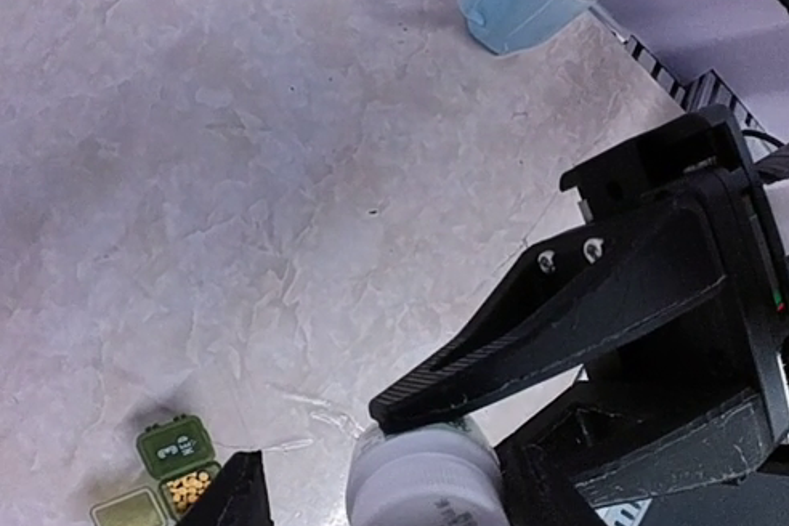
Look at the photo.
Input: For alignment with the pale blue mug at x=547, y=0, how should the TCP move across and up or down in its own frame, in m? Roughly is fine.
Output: Right by 0.11 m and up by 0.05 m.
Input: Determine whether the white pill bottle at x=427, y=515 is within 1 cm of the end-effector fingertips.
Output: No.
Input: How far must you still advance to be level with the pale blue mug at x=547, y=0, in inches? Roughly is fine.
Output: 13 in.
